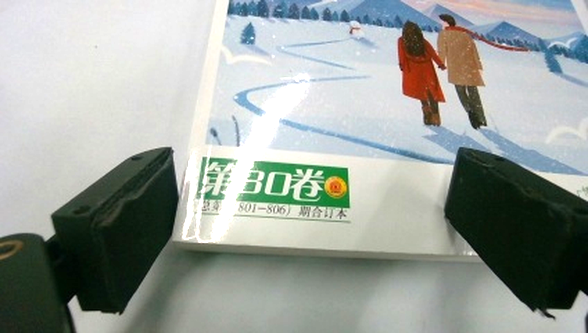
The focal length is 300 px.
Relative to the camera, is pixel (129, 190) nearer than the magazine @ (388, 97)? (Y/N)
Y
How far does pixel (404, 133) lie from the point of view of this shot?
I'd say 4.2 inches.
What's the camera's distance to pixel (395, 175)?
Pixel (395, 175) sits about 4.0 inches away.
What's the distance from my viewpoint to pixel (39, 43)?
5.0 inches.
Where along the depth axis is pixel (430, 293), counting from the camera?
About 4.1 inches.
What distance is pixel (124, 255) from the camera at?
2.5 inches from the camera.
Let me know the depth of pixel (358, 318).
It's about 3.9 inches away.
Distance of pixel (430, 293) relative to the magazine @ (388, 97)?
2.8 inches
